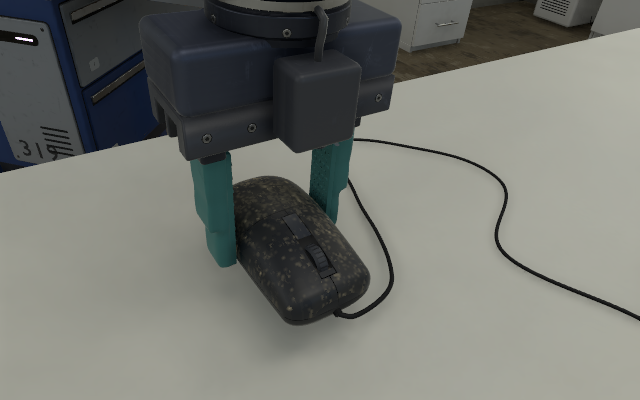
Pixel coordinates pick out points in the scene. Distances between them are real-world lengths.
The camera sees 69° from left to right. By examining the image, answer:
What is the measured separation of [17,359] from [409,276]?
23.6 centimetres

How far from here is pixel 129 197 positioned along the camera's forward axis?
366 mm

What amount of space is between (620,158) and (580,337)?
25.7 centimetres

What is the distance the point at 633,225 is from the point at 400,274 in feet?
0.693

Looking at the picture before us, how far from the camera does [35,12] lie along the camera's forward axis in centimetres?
62.3

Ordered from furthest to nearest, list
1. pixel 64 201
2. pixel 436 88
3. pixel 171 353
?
pixel 436 88 → pixel 64 201 → pixel 171 353

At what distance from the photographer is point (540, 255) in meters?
0.344

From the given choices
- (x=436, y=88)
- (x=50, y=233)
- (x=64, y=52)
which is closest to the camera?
(x=50, y=233)

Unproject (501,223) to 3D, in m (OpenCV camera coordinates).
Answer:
(0.144, 0.019, 0.371)

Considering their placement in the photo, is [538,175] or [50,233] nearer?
[50,233]

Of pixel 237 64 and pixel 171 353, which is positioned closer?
pixel 237 64

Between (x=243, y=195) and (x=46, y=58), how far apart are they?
55.1 cm

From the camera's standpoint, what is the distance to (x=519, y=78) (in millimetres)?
611

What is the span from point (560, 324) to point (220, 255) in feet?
0.707

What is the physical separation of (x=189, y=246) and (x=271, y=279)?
0.111 m

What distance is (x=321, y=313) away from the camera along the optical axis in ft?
0.777

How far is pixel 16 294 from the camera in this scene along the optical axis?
0.285 meters

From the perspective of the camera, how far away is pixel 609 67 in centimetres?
66.6

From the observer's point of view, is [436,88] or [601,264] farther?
[436,88]

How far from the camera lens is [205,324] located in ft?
0.909

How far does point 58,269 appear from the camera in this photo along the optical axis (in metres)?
0.303

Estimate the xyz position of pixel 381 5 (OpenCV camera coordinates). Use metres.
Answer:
(0.374, -1.182, 2.837)

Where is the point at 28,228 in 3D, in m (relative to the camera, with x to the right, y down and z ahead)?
(-0.207, 0.020, 0.331)
